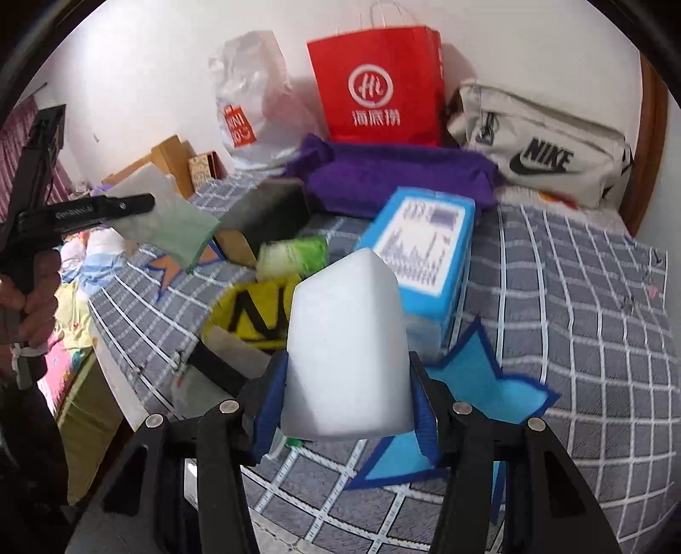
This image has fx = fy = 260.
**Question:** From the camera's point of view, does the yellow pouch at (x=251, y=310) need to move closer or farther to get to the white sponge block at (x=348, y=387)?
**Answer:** Closer

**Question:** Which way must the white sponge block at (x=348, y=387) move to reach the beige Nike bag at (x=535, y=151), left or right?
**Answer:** Right

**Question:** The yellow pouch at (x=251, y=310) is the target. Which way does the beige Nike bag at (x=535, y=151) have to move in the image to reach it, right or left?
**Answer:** Left

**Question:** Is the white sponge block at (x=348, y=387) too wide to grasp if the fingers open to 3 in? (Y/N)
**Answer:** N

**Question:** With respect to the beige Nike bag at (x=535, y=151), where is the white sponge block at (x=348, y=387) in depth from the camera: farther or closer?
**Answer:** Closer

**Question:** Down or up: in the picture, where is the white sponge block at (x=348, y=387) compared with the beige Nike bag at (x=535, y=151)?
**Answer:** Down

